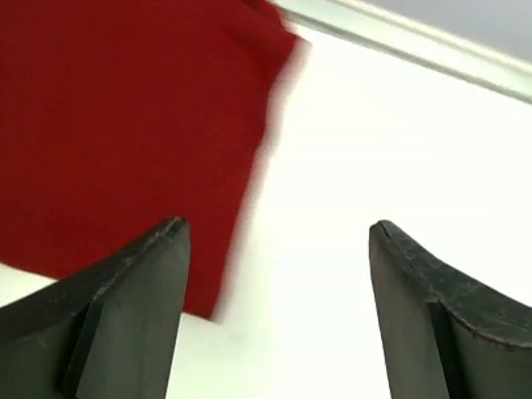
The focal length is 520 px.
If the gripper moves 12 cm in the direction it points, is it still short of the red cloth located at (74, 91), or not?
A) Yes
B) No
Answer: A)
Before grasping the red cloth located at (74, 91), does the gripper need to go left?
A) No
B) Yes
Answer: B)
